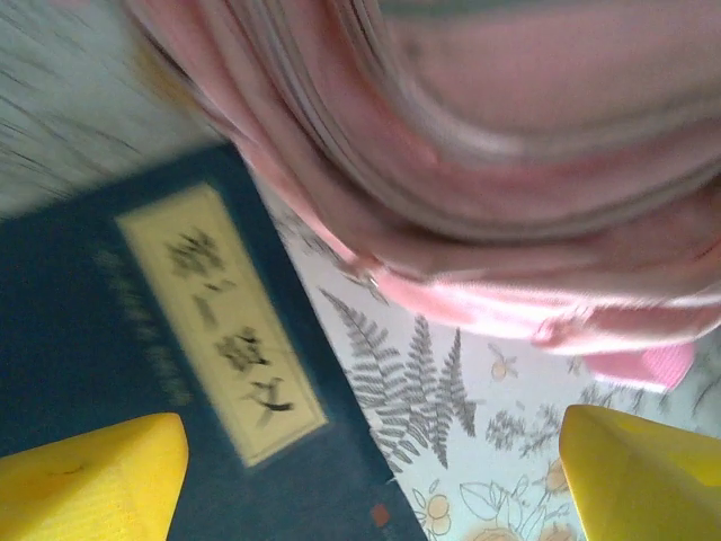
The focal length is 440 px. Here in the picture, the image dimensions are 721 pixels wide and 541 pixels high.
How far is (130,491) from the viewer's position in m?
0.075

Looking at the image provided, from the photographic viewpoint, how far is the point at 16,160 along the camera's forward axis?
142mm

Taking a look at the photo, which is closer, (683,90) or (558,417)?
(683,90)

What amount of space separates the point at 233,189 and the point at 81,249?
0.051 metres

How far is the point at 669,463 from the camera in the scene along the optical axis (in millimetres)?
67

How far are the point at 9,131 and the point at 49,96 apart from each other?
1.7cm

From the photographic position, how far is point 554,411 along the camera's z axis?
22.3 centimetres

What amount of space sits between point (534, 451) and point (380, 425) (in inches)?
3.41

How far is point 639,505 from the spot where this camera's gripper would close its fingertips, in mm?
49

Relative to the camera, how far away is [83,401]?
0.438 ft

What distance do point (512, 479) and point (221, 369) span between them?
0.489 feet

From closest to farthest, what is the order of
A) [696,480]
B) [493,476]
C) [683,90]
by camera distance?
[696,480]
[683,90]
[493,476]

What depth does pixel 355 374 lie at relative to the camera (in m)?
0.182

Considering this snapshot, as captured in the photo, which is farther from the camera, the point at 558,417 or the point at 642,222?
the point at 558,417

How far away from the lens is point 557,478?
8.63 inches

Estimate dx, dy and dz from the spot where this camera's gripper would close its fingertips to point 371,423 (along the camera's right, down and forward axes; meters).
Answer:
(0.001, 0.029, 0.089)

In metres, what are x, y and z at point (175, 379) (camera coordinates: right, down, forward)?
(-0.062, 0.035, 0.143)

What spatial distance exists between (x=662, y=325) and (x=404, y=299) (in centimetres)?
10.8

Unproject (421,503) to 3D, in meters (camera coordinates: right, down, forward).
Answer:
(0.025, 0.100, 0.188)

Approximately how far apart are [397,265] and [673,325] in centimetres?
12.9

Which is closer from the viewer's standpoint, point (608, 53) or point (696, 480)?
point (696, 480)

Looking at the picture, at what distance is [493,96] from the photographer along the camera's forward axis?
5.50 inches

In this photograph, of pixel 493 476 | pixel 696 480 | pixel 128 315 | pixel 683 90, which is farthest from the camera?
pixel 493 476

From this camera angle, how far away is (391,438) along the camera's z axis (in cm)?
18.6

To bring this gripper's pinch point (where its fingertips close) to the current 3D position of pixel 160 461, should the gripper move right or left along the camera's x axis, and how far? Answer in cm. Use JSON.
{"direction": "left", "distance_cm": 4.2}

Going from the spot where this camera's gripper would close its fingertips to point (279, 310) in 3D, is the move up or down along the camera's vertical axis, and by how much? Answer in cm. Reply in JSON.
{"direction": "up", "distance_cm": 2.0}

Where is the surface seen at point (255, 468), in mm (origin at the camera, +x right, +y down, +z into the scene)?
(-37, 67, 149)
